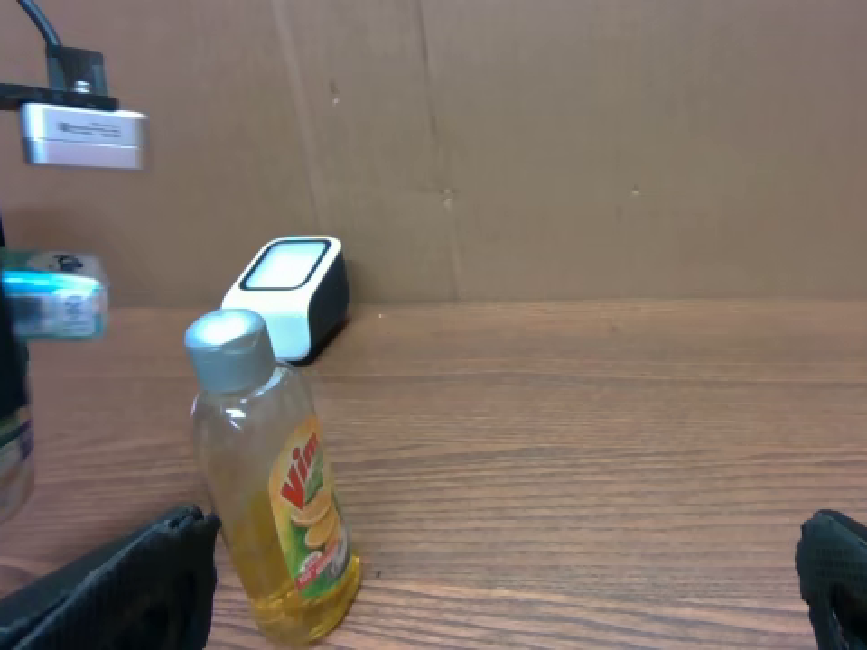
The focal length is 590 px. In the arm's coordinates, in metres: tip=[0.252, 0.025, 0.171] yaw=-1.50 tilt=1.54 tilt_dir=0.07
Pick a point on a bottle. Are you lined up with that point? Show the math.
Bottle: pixel (262, 459)
Going straight down, the gripper lands: below the picture
Error right in the picture ≈ -0.116 m
Error up in the picture ≈ 0.126 m
Picture right, in the arm's axes = (cos(yaw), sin(yaw)) = (cos(-1.50), sin(-1.50)) = (0.071, -0.997)
Picture up, in the arm's axes = (-sin(yaw), cos(yaw)) = (0.997, 0.071)
Move = error right · picture right + error up · picture up = -0.116 · (0.071, -0.997) + 0.126 · (0.997, 0.071) = (0.117, 0.125) m
New position = tip + move = (0.252, 0.025) + (0.117, 0.125) = (0.369, 0.150) m
Distance to move = √(0.117² + 0.125²) = 0.171 m
Lined up (within 0.02 m)? 0.171 ≥ 0.02, so no
